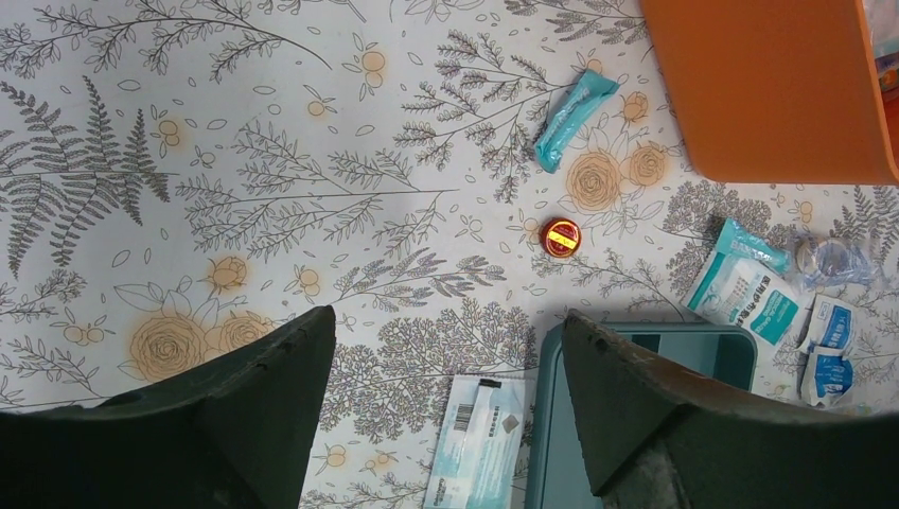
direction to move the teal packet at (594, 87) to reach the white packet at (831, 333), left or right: right
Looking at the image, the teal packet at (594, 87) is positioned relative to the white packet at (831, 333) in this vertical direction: up.
